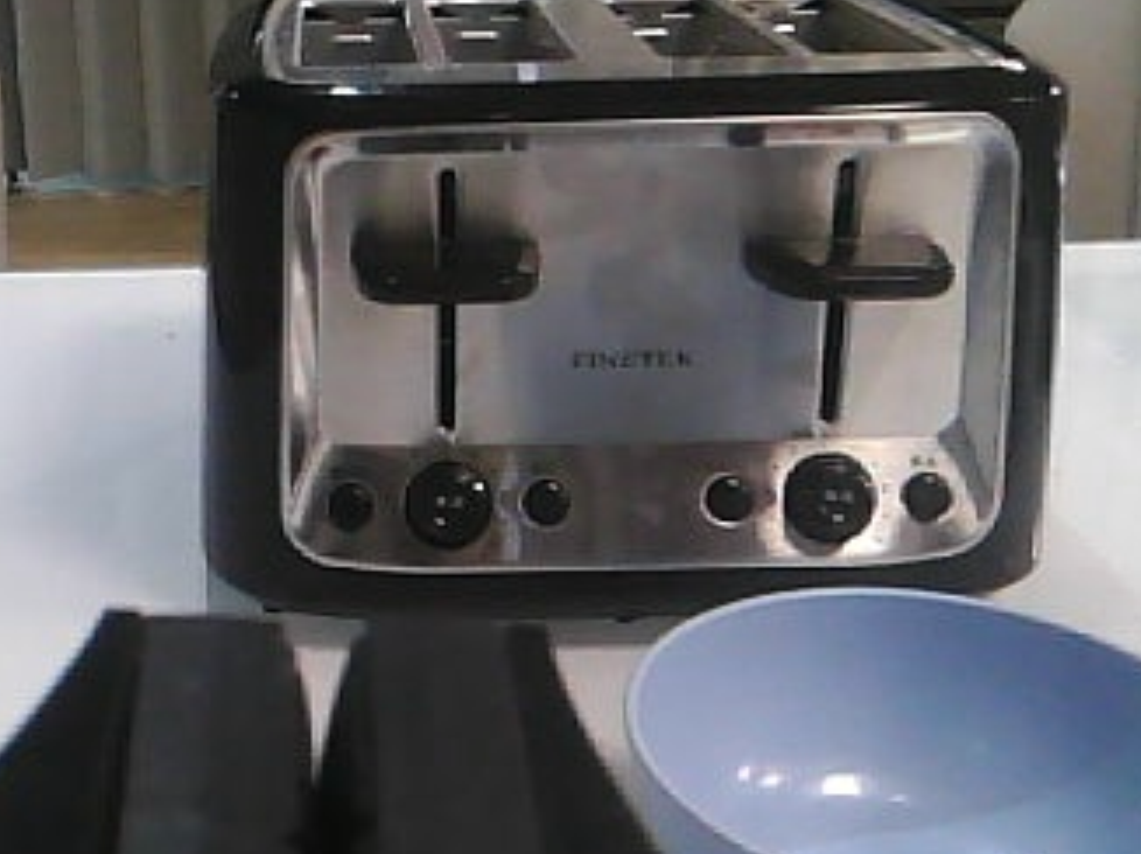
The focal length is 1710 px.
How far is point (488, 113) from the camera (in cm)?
48.6
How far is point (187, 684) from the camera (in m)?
0.106
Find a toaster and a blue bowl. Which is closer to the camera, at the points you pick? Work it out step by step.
Toaster: at (628, 299), depth: about 50.6 cm
Blue bowl: at (946, 813), depth: about 42.9 cm
Comparison: 42.9 < 50.6
Closer: blue bowl
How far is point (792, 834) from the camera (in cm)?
43.1
